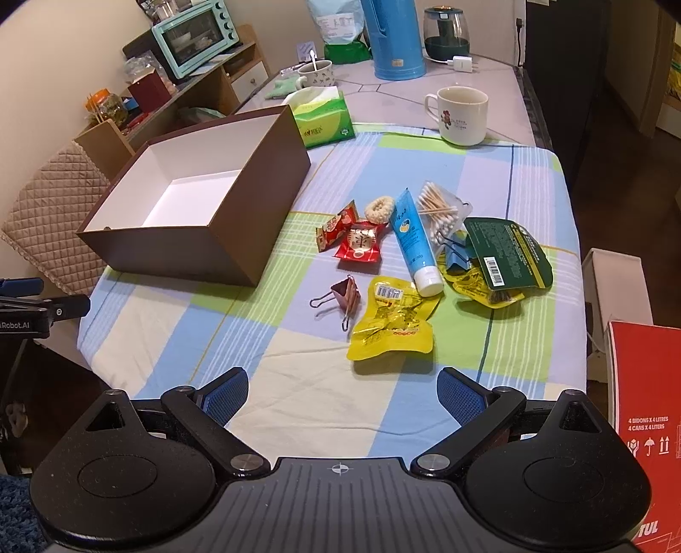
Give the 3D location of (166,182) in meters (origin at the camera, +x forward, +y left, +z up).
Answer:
(0.589, 0.370, 0.247)

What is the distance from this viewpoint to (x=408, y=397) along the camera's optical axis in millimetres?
295

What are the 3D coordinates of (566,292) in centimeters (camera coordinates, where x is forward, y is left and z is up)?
(29.9, -26.4, 0.4)

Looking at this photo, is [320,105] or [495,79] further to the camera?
[495,79]

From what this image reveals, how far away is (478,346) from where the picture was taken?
0.990 ft

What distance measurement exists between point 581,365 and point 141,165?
0.779 meters

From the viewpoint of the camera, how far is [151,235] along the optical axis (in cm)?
35.1

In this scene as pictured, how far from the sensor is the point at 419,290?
1.078 ft

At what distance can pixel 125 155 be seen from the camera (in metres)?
0.862

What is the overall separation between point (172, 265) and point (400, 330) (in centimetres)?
32.1

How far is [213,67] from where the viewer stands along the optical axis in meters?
1.044

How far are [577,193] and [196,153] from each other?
1713mm

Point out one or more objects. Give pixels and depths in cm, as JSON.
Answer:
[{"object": "yellow packet", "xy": [394, 321], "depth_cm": 31.1}]

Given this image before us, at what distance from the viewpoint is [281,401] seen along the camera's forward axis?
0.317 meters

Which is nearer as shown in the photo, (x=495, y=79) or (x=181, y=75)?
(x=495, y=79)

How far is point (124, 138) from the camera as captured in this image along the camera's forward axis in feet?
2.635

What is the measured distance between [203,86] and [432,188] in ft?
4.551

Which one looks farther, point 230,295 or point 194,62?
point 194,62
